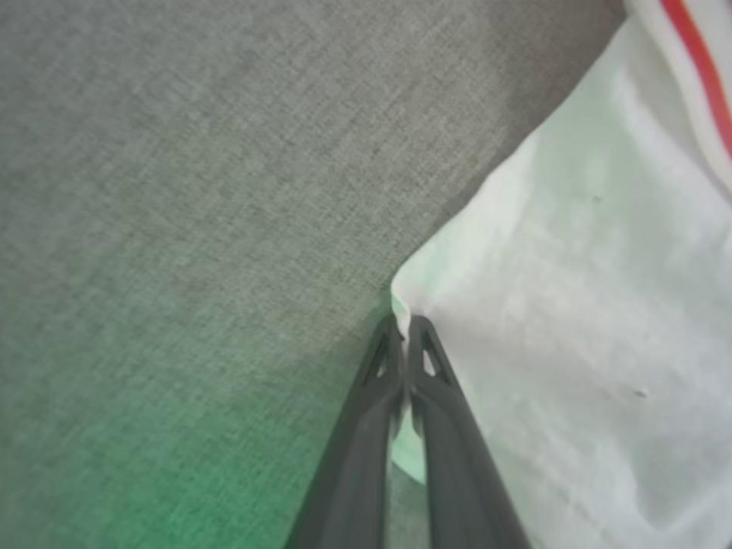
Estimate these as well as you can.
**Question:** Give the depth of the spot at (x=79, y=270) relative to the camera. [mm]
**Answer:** ~82 millimeters

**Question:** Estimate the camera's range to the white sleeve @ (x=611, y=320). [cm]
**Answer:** ~10.4 centimeters

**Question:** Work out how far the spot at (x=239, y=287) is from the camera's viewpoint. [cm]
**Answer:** ~8.8 centimeters

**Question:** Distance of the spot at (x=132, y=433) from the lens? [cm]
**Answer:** ~8.6 centimeters

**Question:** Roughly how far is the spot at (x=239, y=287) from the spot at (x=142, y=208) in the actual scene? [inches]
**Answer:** ~1.0 inches

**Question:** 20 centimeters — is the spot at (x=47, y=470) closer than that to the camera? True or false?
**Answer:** true

